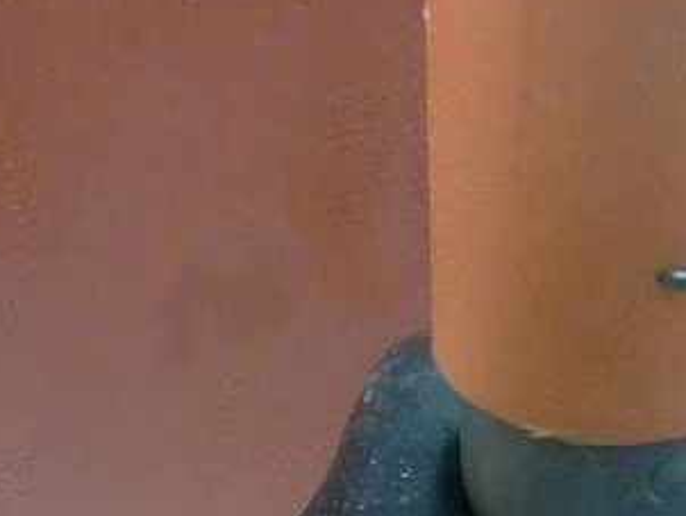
closer one (the surface at column 17, row 7, the surface at column 484, row 410):
the surface at column 484, row 410
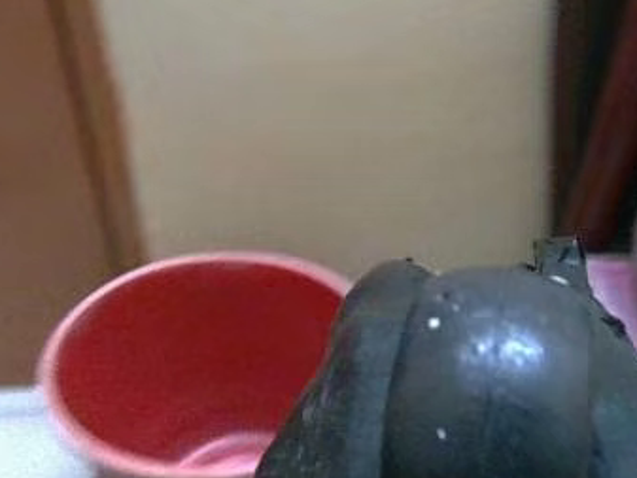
closer one (the surface at column 473, row 358, the surface at column 167, row 189):
the surface at column 473, row 358
